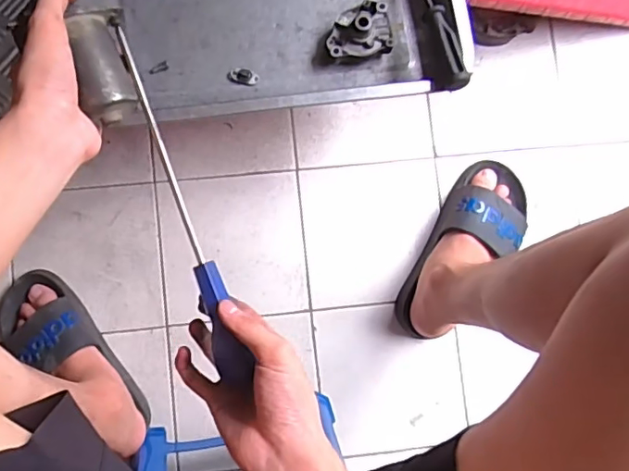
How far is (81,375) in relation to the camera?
2.074 ft

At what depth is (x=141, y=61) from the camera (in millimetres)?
547

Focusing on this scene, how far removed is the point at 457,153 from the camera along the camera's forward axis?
31.43 inches

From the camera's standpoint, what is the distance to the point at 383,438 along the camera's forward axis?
0.77 m

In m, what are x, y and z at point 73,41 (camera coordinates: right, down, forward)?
(-0.170, -0.138, 0.360)

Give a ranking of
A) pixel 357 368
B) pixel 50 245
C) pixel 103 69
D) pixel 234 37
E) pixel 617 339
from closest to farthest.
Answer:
pixel 617 339 → pixel 103 69 → pixel 234 37 → pixel 50 245 → pixel 357 368

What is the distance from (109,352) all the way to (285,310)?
24.4 centimetres

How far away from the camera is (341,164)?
2.571 ft

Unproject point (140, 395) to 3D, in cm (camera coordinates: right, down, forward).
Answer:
(-23.2, 21.3, 69.7)

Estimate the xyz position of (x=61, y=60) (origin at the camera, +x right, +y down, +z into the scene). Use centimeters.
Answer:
(-16.7, -11.6, 33.5)

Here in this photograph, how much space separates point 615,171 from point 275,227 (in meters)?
0.51

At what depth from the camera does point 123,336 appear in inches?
27.82

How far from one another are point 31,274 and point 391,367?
50.9 cm

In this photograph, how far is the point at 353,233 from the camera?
78.3 centimetres

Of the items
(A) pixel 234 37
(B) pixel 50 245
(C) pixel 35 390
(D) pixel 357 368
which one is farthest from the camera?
(D) pixel 357 368

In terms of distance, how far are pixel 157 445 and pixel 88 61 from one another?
0.52 m

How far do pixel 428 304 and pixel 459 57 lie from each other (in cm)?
31.0

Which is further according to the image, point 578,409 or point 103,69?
point 103,69

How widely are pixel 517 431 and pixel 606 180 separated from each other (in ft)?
1.96

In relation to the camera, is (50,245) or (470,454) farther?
(50,245)

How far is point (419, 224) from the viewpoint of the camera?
31.22 inches

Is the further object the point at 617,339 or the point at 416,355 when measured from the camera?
the point at 416,355

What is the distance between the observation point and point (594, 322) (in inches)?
12.79
